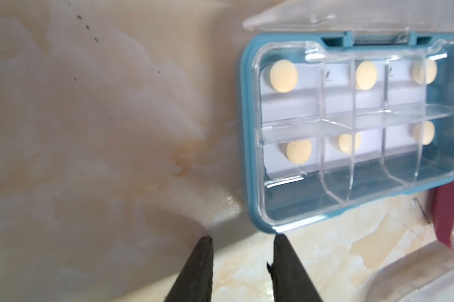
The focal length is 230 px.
(1) If I wanted my jaws lined up with the blue pillbox at 356,133, how far would I slide sideways? Reply in plain English.
Solution: Laterally, the blue pillbox at 356,133 lies away from the gripper tips by 5.2 cm right.
(2) How much more must the gripper move forward for its fingers to be level with the blue pillbox at 356,133? Reply in plain English.
Solution: The forward distance from the fingertips along the gripper's axis to the blue pillbox at 356,133 is 2.6 cm.
(3) How far vertically does the blue pillbox at 356,133 sit from the gripper's forward line, in the gripper's own frame? Reply in plain English.
Solution: The up/down offset of the blue pillbox at 356,133 from the tool axis, in the gripper frame, is 3.9 cm up.
